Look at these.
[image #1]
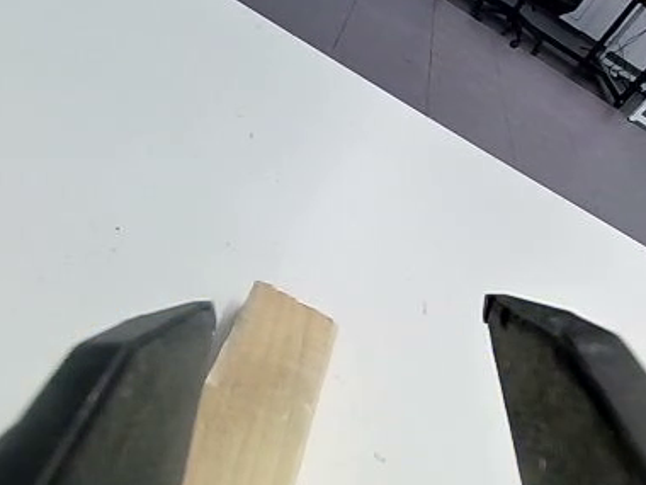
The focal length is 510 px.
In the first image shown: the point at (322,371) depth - 6.7 in.
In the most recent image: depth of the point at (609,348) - 2.6 in.
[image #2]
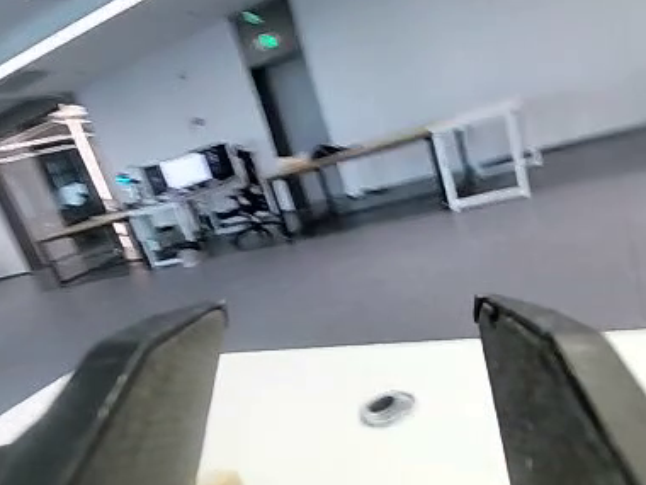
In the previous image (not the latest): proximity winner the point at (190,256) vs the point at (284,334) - The point at (284,334).
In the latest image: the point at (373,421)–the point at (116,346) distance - 16.2 in.
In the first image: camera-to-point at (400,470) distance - 7.0 in.
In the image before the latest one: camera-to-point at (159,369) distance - 3.1 in.
